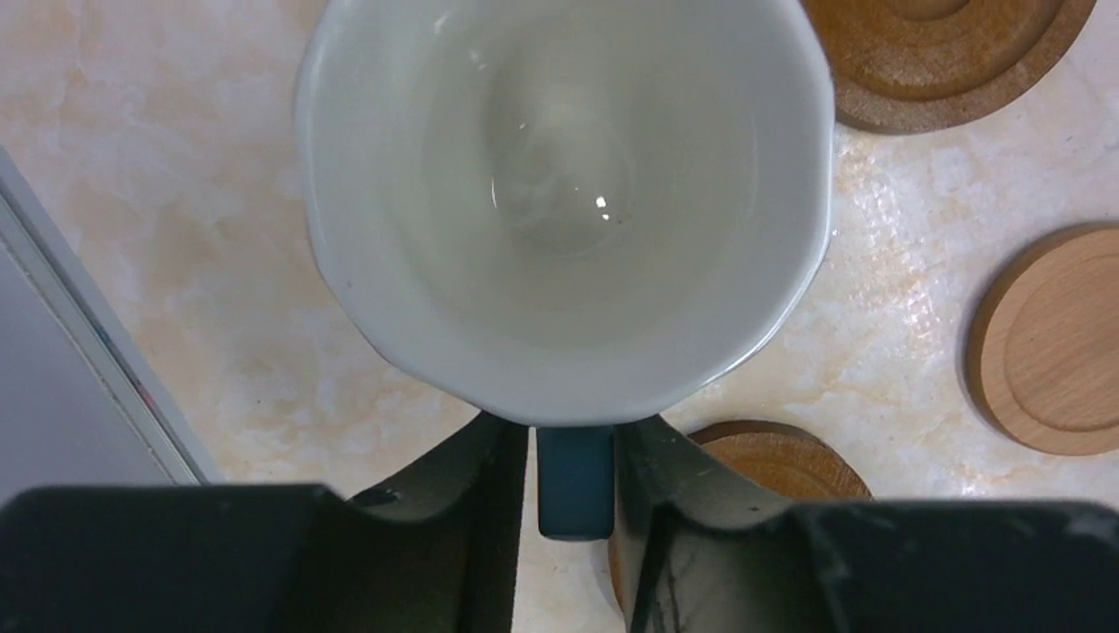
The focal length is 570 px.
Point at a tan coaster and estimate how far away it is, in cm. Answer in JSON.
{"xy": [1043, 342], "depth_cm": 21.2}
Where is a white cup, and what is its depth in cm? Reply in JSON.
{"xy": [503, 135], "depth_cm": 9.8}
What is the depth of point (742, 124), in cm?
8.2
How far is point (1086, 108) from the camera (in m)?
0.199
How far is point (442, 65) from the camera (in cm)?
8.7
